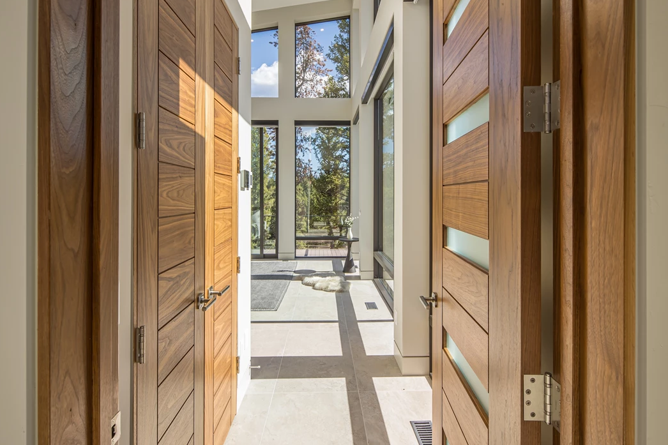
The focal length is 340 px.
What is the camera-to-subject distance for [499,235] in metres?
0.78

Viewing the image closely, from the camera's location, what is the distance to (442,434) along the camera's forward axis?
1.27 meters

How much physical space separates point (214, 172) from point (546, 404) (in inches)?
60.2

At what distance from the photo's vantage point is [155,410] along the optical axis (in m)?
1.09

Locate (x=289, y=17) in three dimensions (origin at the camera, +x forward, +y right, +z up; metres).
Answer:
(6.94, -0.92, 4.25)

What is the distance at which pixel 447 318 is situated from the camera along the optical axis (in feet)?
3.91

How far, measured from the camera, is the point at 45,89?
495 millimetres

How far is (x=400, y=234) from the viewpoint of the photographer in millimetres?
2573

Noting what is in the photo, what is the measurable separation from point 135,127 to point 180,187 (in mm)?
324

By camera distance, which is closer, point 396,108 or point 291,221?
point 396,108

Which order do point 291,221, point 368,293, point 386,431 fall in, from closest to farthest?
point 386,431 < point 368,293 < point 291,221

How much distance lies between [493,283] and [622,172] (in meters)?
0.41

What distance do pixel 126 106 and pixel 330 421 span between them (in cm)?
190

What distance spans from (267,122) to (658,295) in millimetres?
7201

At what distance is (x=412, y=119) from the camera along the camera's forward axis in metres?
2.49

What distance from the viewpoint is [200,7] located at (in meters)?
1.45

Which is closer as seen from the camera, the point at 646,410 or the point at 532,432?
the point at 646,410

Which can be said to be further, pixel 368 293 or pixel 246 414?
pixel 368 293

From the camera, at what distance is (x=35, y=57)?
49 cm

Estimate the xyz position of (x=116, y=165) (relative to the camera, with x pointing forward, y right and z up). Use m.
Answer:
(0.64, -0.41, 0.11)

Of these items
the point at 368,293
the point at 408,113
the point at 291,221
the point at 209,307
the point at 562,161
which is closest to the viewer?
the point at 562,161

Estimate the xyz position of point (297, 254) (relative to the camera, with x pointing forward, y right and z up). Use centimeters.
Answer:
(721, -76, -67)

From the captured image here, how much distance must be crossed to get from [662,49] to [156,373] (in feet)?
4.53
